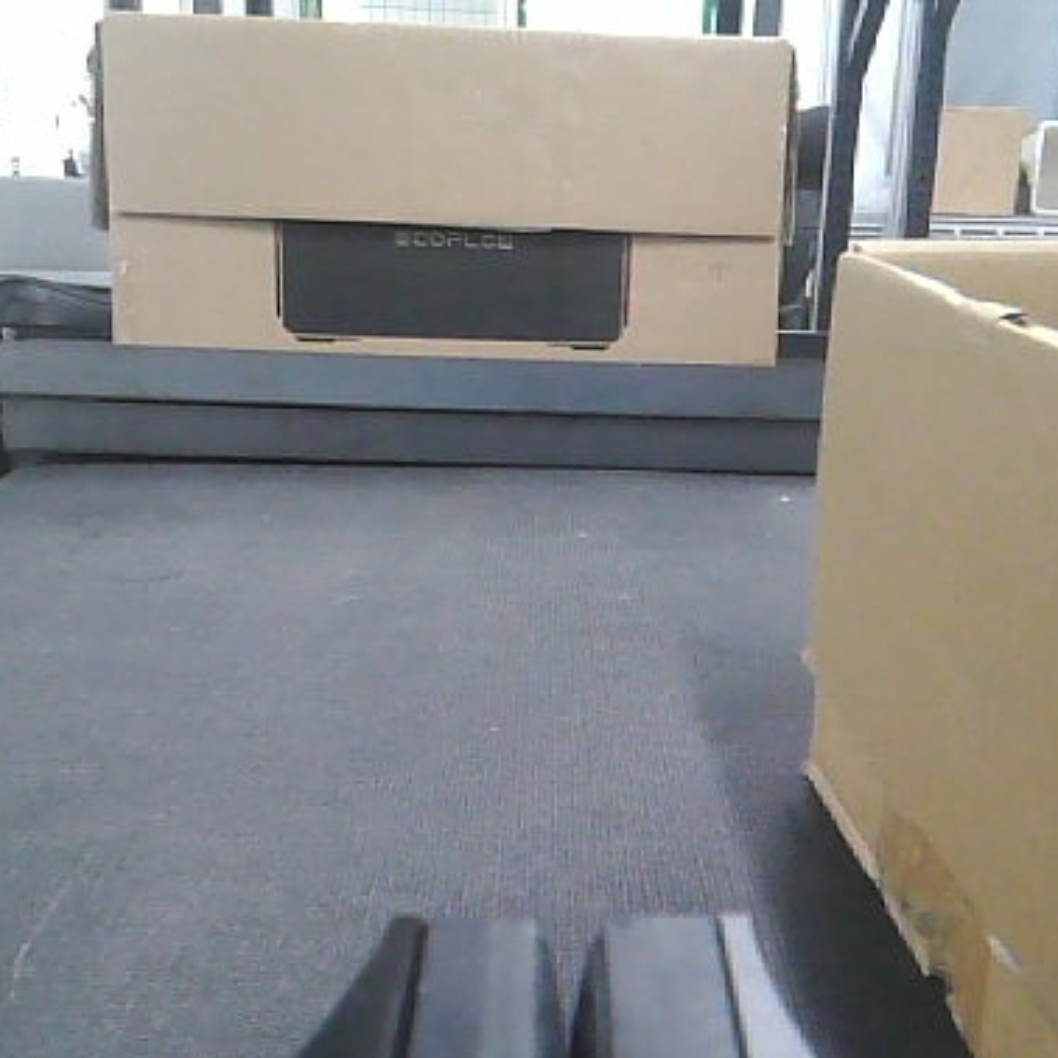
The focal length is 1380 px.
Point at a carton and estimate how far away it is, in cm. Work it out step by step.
Pixel: (370, 188)
Endpoints: (110, 178), (784, 204)
Span in pixels = sqrt((784 - 110)**2 + (204 - 178)**2) = 675 px
Actual span ~ 44.6 cm
Depth = focal length * actual span / span in pixels = 1380 * 44.6 / 675 = 91.2 cm
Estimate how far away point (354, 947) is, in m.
0.410
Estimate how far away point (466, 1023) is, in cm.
8.7
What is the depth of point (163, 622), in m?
0.669
